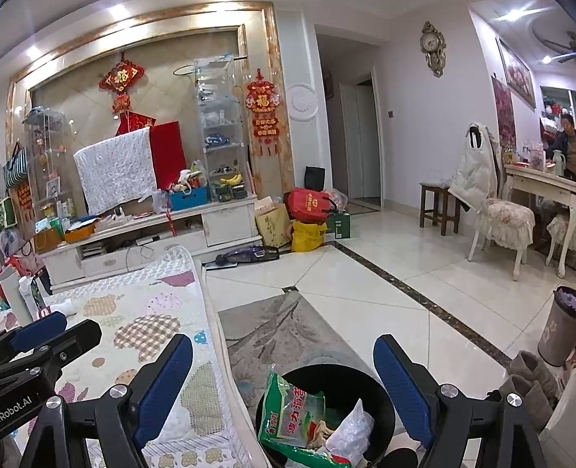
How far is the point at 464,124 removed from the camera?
6.331 ft

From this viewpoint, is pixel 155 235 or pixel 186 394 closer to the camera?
pixel 186 394

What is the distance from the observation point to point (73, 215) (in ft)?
5.645

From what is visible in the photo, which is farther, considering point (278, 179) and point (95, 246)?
point (278, 179)

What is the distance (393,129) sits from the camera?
117.07 inches

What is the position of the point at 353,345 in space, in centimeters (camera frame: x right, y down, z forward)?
(28.0, 46.4, 98.4)

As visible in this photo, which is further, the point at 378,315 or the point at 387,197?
the point at 387,197

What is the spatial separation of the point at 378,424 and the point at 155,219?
1871 mm

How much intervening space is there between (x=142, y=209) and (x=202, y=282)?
1.710 m

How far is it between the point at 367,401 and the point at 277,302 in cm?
105.3

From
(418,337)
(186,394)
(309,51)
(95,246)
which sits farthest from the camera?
(309,51)

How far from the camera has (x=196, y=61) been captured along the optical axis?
166.2 cm

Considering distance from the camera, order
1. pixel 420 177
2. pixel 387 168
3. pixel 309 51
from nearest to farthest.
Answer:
pixel 309 51 < pixel 420 177 < pixel 387 168

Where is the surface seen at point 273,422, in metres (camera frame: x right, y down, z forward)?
(-0.017, 0.247, 0.272)

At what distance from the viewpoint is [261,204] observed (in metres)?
2.087

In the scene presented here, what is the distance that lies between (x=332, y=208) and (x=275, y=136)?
32.74 inches

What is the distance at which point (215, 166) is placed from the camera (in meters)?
1.985

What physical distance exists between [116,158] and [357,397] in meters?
2.359

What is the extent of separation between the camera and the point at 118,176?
72.20 inches

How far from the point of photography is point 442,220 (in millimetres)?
2231

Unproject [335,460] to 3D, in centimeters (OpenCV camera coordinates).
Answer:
(6.0, 26.0, 20.7)

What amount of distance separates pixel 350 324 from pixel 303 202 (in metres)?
1.073

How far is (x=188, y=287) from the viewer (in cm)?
53.5
